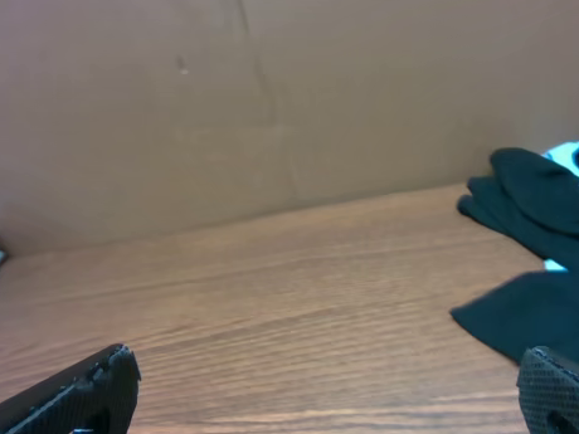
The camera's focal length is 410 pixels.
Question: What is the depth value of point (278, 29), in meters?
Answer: 0.534 m

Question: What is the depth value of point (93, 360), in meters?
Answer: 0.086 m

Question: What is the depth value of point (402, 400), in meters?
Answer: 0.291 m

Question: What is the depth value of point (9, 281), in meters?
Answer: 0.679 m

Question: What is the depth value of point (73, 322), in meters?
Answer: 0.515 m

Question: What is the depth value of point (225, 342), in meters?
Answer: 0.404 m

